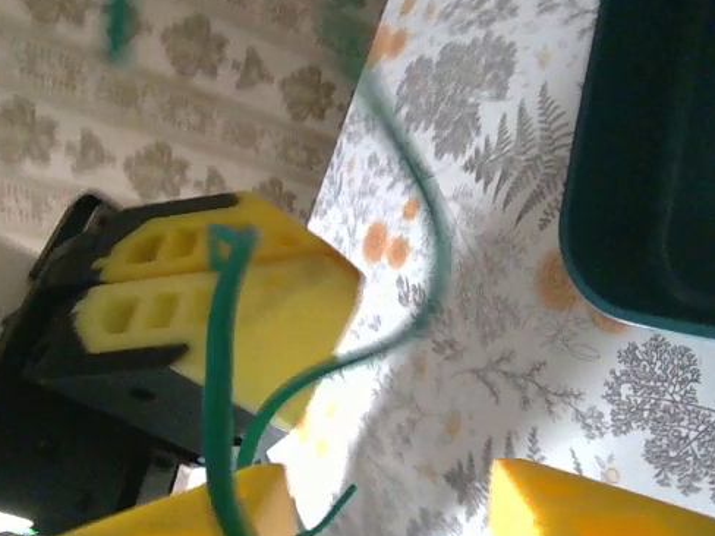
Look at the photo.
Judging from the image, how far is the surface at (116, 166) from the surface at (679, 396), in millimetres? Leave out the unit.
569
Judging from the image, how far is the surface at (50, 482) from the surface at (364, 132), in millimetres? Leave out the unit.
496
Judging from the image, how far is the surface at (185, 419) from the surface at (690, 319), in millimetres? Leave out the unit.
191
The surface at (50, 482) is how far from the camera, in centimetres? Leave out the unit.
14
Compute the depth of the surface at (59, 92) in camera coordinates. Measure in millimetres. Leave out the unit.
575
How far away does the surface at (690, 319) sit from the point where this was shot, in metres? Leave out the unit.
0.22
